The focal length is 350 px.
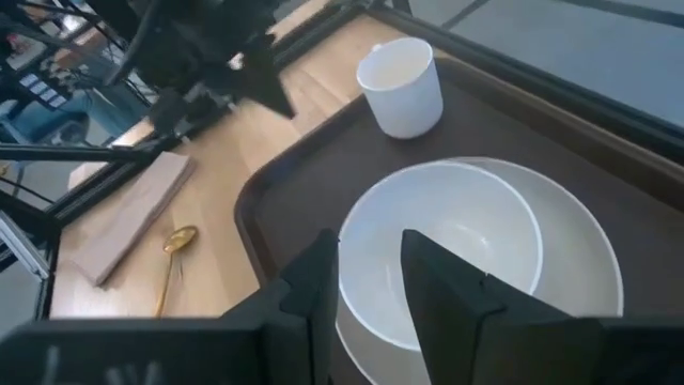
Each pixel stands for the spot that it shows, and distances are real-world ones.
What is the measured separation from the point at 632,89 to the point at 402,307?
5.231ft

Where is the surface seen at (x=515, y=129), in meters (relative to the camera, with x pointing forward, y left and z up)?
(0.377, -0.194, 0.068)

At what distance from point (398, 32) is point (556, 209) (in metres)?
0.42

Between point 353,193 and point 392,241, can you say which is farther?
point 353,193

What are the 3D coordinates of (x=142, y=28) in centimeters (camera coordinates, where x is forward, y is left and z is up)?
(25.9, 15.0, 12.4)

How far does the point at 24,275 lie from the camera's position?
600 millimetres

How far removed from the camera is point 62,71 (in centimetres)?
172.2

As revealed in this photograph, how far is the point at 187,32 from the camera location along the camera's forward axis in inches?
10.44

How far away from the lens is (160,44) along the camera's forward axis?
267 mm

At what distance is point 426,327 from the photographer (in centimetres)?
8.2

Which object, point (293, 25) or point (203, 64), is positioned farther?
point (293, 25)

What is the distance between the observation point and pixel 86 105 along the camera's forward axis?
6.337 feet

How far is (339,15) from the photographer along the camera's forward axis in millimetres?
674

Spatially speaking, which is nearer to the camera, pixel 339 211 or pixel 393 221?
pixel 393 221

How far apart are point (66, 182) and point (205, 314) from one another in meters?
0.58

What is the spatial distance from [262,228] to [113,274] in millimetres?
262

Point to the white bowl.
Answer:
(449, 241)

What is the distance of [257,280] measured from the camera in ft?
1.30
